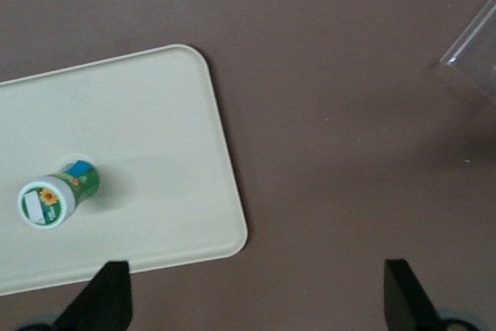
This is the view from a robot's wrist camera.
the tray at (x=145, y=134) lateral displacement from the gripper axis (centimetres; use signs: + is right) ... -16.3
forward gap from the gripper tips along the tool axis to the tray (centimetres) ... 37.4
